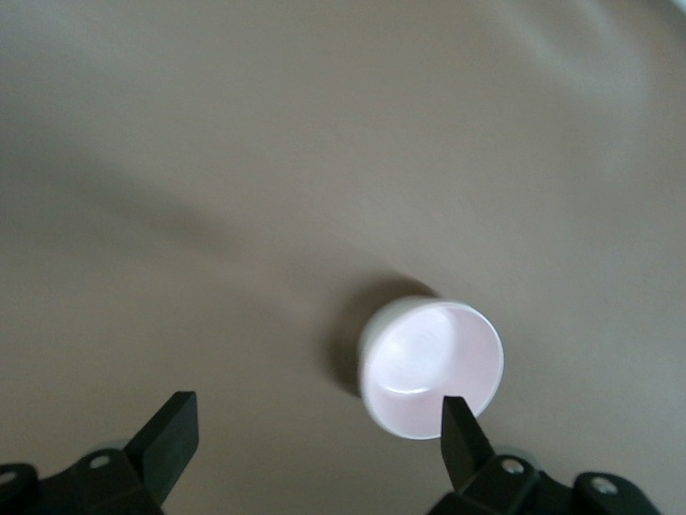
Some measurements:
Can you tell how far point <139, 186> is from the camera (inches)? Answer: 11.4 inches
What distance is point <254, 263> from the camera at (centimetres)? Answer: 32.0 centimetres
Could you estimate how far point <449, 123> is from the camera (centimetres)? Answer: 32.9 centimetres
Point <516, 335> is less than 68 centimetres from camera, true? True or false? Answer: True
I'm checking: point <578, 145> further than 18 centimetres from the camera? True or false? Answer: True
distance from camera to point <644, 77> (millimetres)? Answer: 361 millimetres
